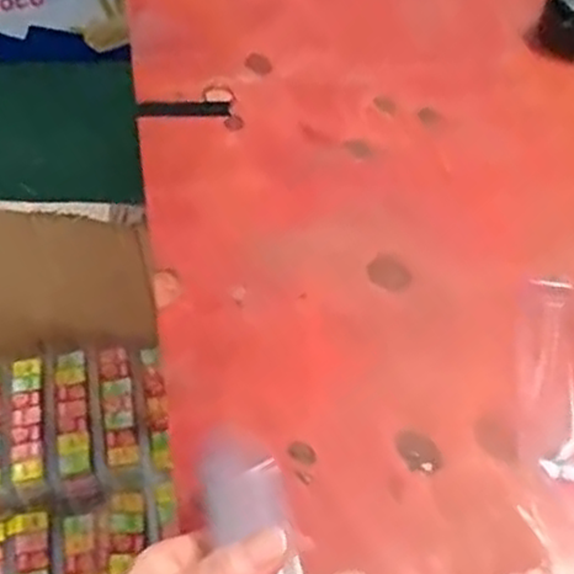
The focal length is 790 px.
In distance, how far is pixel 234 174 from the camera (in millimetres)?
560

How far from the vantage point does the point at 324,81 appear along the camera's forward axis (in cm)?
62.8

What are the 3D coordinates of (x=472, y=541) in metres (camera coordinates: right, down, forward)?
(0.093, 0.127, 0.395)

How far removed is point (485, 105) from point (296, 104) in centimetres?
15.1

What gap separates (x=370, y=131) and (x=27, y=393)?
0.378 meters

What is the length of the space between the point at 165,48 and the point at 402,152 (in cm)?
20.8

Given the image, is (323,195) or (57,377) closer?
(323,195)

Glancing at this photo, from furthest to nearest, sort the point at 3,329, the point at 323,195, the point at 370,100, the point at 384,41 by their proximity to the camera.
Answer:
the point at 3,329 → the point at 384,41 → the point at 370,100 → the point at 323,195

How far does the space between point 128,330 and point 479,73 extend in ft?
1.310

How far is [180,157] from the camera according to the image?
1.850ft

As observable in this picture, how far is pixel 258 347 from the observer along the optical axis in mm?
471

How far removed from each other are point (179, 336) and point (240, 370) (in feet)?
0.140

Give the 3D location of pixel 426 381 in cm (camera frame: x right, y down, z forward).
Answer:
(7.9, 5.3, 44.8)

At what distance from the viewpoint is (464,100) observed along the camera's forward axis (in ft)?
2.064

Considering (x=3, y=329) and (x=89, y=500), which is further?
(x=3, y=329)

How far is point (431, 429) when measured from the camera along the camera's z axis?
1.410 feet

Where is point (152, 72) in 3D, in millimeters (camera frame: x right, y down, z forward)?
(-105, -168, 622)

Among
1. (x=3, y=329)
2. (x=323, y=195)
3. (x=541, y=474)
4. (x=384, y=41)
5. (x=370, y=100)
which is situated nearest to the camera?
(x=541, y=474)

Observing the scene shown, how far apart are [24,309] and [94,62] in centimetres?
150.4

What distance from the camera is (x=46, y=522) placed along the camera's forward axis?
67.4 cm

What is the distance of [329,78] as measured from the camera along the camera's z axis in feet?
2.069

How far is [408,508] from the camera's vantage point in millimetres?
402

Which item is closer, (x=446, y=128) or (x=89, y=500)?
(x=446, y=128)
